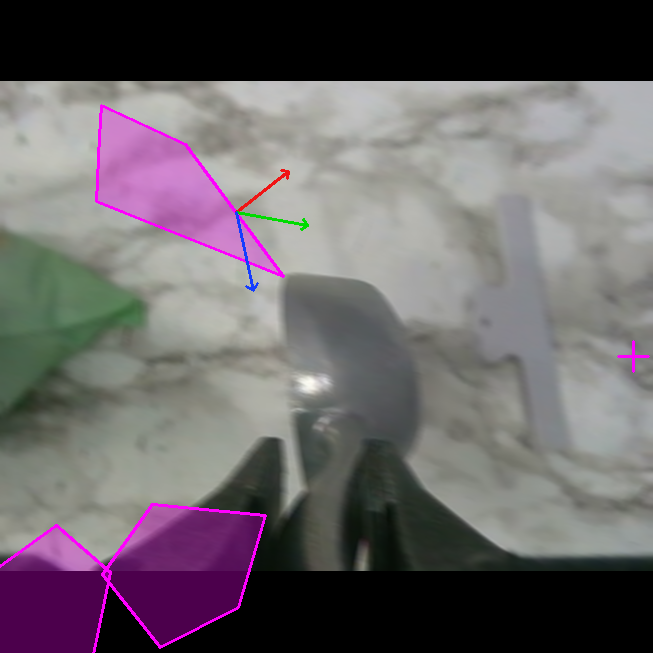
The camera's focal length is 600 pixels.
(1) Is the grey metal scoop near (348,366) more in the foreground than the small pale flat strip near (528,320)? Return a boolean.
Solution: true
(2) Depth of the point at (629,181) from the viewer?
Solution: approximately 0.340 m
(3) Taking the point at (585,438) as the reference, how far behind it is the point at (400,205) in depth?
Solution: approximately 0.054 m
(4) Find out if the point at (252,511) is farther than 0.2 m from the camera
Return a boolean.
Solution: false
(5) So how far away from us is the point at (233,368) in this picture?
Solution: approximately 0.387 m
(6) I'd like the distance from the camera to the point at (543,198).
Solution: approximately 0.352 m
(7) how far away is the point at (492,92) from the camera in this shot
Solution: approximately 0.372 m
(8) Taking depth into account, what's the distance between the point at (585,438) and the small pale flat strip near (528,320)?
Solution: approximately 0.073 m
